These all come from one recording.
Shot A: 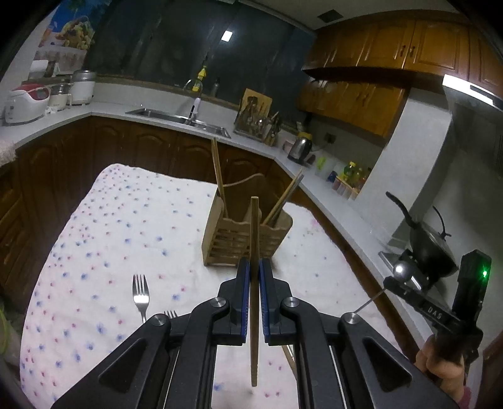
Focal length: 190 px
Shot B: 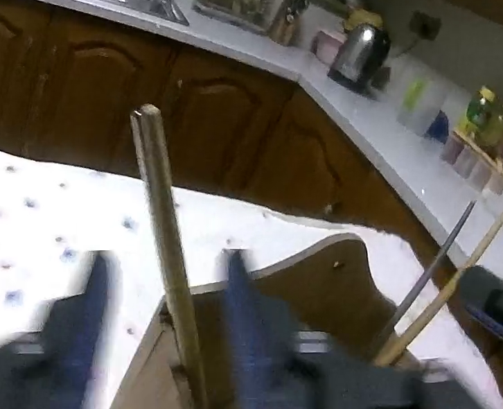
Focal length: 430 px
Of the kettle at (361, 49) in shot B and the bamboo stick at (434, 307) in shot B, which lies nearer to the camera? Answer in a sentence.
Of the kettle at (361, 49) in shot B and the bamboo stick at (434, 307) in shot B, the one in front from the camera's view is the bamboo stick.
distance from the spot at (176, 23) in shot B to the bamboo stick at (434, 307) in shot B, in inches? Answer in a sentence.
The real-world distance between the spot at (176, 23) in shot B and the bamboo stick at (434, 307) in shot B is approximately 42.8 inches.
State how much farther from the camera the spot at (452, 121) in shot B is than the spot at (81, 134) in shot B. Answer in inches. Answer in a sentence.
From the camera, the spot at (452, 121) in shot B is more distant than the spot at (81, 134) in shot B by 8.5 inches.
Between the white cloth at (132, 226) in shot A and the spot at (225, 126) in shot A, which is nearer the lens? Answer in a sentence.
From the camera's viewpoint, the closer of the spot at (225, 126) in shot A and the white cloth at (132, 226) in shot A is the white cloth at (132, 226) in shot A.
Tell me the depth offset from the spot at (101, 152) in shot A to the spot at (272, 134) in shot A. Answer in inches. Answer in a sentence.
From the viewpoint, the spot at (272, 134) in shot A is farther than the spot at (101, 152) in shot A by approximately 26.8 inches.
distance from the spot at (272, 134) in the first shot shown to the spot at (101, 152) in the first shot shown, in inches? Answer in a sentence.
From the spot at (272, 134) in the first shot shown to the spot at (101, 152) in the first shot shown it is 57.4 inches.
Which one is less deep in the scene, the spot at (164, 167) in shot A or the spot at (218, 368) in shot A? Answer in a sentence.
Out of the spot at (164, 167) in shot A and the spot at (218, 368) in shot A, closest to the camera is the spot at (218, 368) in shot A.
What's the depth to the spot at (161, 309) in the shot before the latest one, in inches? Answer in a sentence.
Looking through the camera, the spot at (161, 309) in the shot before the latest one is about 9.8 inches away.
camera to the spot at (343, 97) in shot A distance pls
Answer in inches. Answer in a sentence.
The spot at (343, 97) in shot A lies at roughly 45.3 inches from the camera.
